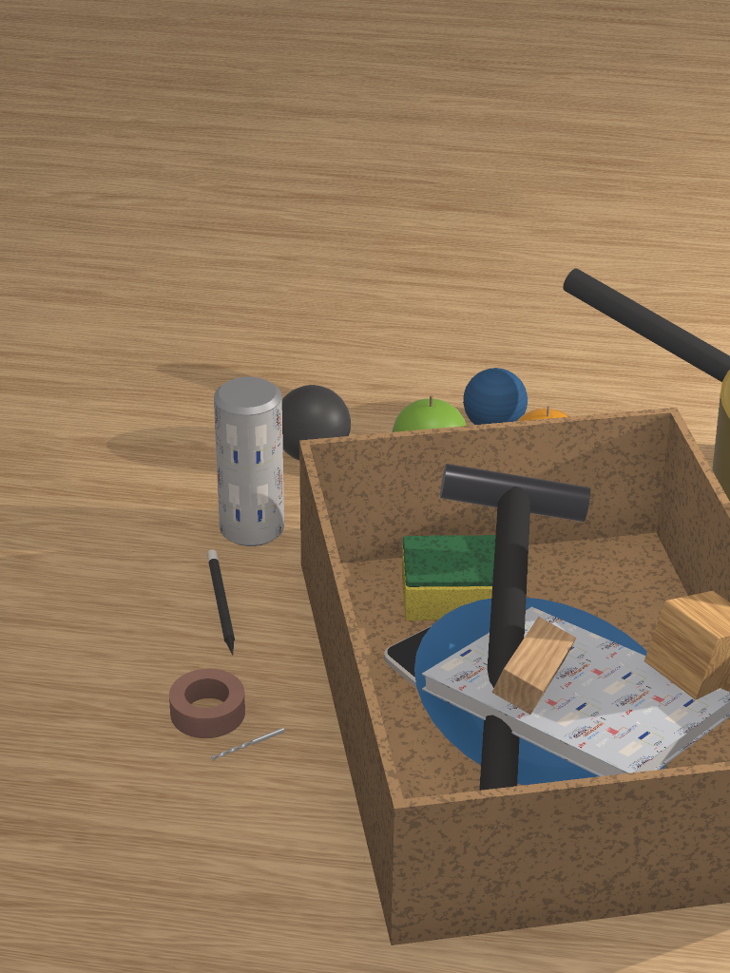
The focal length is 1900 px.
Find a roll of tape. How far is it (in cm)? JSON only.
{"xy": [212, 716], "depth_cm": 134.3}
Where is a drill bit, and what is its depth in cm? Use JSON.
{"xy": [251, 742], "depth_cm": 134.6}
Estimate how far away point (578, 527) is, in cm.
153.8
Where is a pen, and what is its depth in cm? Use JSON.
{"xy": [220, 600], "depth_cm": 147.0}
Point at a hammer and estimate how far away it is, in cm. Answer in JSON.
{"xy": [509, 581], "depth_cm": 135.6}
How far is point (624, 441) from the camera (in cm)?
149.6
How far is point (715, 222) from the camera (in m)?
2.02
